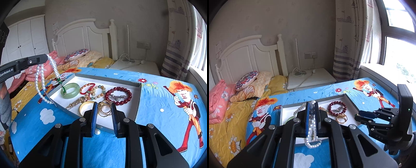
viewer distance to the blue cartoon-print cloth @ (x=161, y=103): 197 millimetres.
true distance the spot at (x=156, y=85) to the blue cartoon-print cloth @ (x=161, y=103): 91 millimetres.
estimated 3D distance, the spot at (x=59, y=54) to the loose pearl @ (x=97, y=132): 1905 millimetres.
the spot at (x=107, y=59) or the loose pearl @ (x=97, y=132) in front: The loose pearl @ (x=97, y=132).
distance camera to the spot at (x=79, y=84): 328 millimetres.
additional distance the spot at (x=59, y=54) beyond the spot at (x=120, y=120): 1462 millimetres.
